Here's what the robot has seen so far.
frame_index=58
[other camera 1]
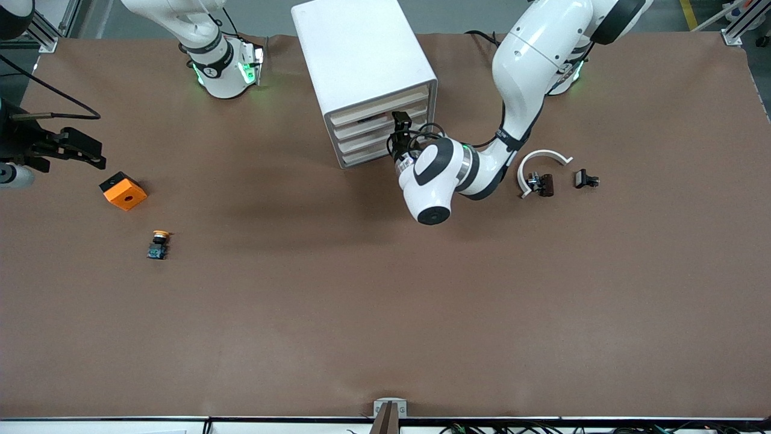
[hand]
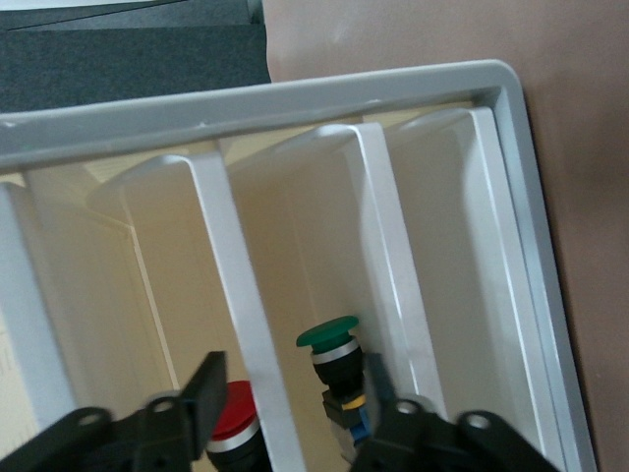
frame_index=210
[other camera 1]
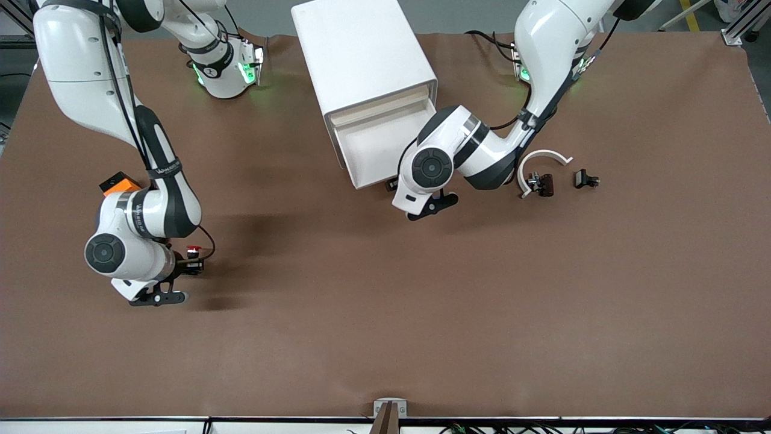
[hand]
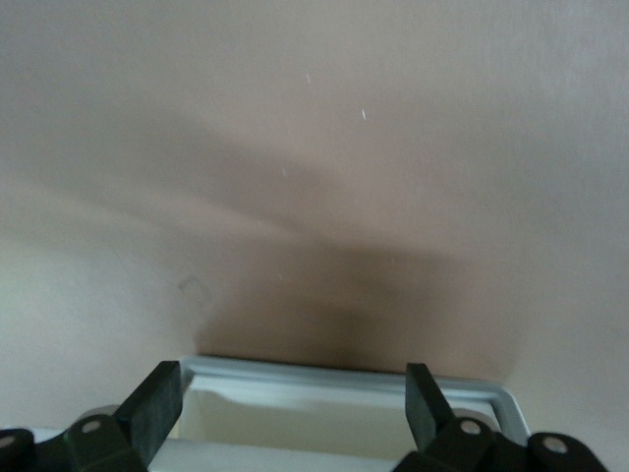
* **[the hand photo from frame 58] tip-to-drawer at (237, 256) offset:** Left: 1.9 cm; up: 5.8 cm; back: 1.8 cm.
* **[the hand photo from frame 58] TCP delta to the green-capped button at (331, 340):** Right: 1.8 cm; up: 0.3 cm; forward: 4.5 cm.
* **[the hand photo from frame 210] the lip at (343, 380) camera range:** 31.8 cm.
